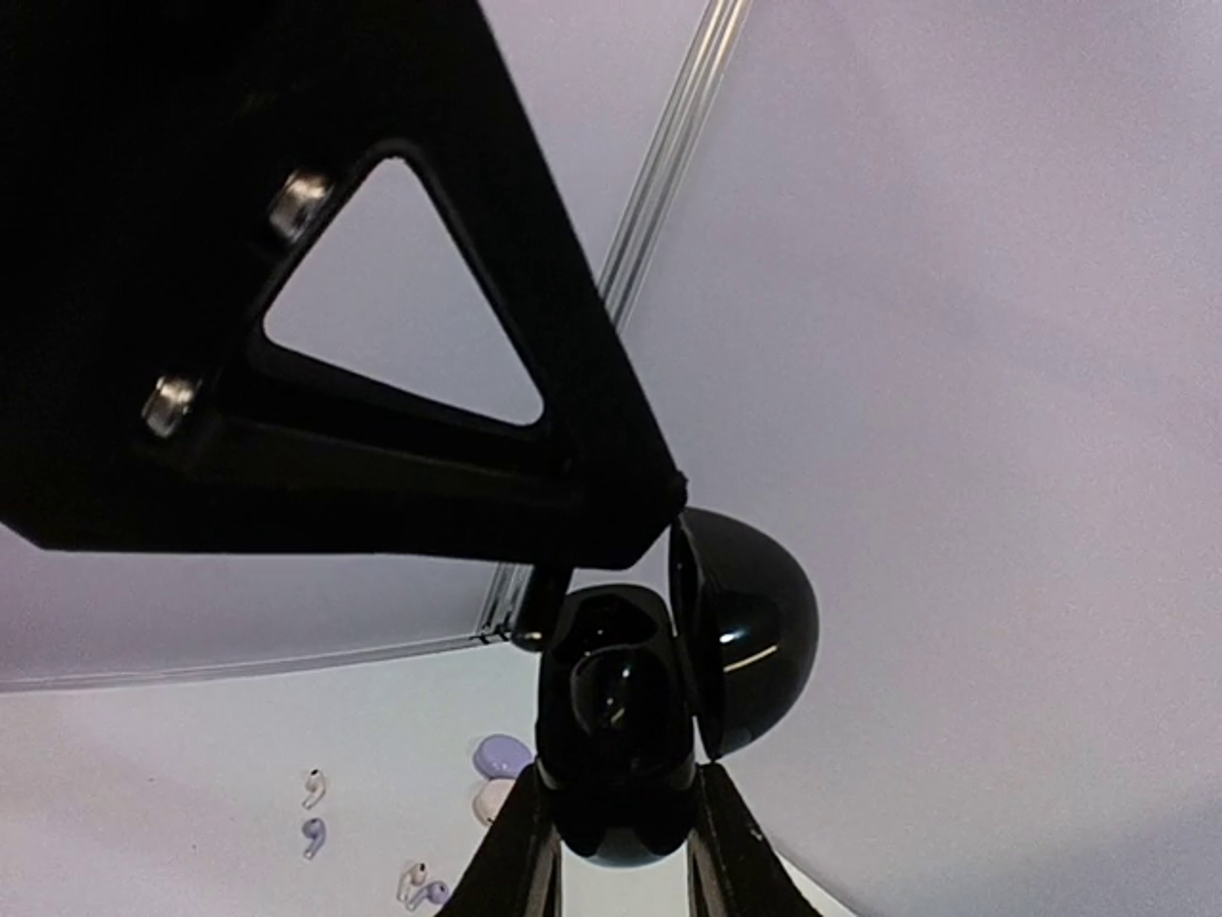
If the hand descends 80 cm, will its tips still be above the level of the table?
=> No
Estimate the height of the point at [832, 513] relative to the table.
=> 30.0 cm
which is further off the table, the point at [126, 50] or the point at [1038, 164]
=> The point at [1038, 164]
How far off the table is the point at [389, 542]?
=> 37.7 cm
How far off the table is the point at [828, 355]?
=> 41.8 cm
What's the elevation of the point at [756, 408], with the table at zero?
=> 35.0 cm
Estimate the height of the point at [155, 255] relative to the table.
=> 40.4 cm
